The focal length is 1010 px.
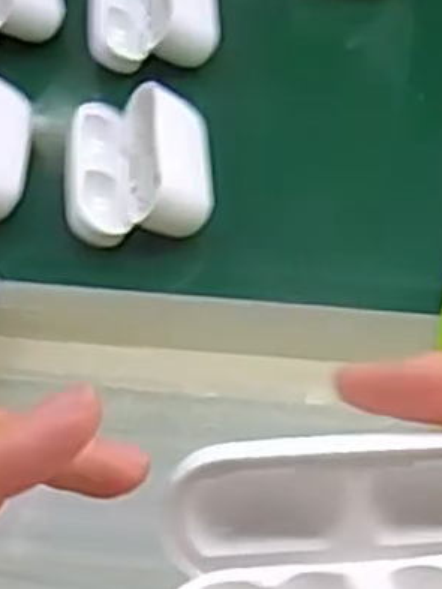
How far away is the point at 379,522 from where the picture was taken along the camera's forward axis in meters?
0.173

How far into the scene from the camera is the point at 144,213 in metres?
0.384

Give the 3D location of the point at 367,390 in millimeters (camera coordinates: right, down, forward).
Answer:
(26, 17, 179)

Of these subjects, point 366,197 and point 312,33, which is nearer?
point 366,197

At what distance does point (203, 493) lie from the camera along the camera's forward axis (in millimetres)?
169

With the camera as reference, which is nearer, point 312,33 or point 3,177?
point 3,177

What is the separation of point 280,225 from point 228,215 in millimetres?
22

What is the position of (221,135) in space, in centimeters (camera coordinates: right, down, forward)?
(0.0, -6.6, 43.4)

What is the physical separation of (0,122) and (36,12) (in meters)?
0.075

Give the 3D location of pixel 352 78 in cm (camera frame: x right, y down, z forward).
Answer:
(5.8, -9.4, 45.6)

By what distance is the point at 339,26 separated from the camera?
474 mm

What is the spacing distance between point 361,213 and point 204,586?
0.913 ft

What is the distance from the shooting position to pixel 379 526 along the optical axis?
17.3cm

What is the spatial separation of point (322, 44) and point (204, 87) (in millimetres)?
60

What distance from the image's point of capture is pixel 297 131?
17.31 inches

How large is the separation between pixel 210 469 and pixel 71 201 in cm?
23.7

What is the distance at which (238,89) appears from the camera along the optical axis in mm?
450

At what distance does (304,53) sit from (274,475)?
0.325 meters

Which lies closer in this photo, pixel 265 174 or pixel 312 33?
pixel 265 174

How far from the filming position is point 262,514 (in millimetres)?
171

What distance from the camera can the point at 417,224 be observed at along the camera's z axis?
41.4 centimetres
